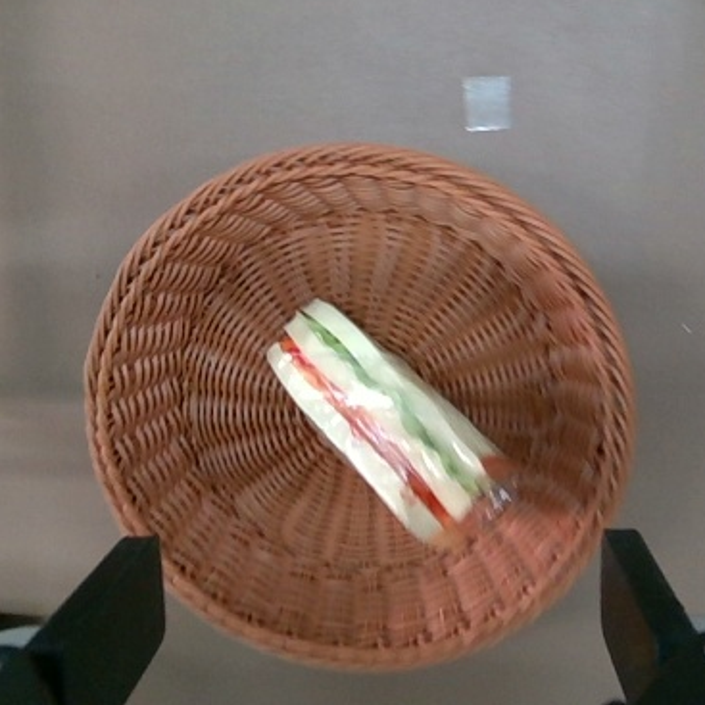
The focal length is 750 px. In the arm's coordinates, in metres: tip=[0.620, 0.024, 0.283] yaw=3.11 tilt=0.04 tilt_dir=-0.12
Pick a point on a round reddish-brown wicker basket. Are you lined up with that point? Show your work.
Round reddish-brown wicker basket: pixel (440, 264)
Where the gripper would land: (425, 285)
Offset right in the picture ~ 0.010 m
Offset up in the picture ~ 0.012 m
Picture right, in the arm's axes = (cos(yaw), sin(yaw)) = (cos(3.11), sin(3.11)) = (-1.000, 0.032)
Picture up, in the arm's axes = (-sin(yaw), cos(yaw)) = (-0.032, -1.000)
Move = offset right * picture right + offset up * picture up = 0.010 * (-1.000, 0.032) + 0.012 * (-0.032, -1.000) = (-0.010, -0.012) m
Goal = tip + move = (0.620, 0.024) + (-0.010, -0.012) = (0.610, 0.012) m
Length of the move = sqrt((-0.010)**2 + (-0.012)**2) = 0.016 m
Lined up (within 0.02 m)? 0.016 < 0.02, so yes
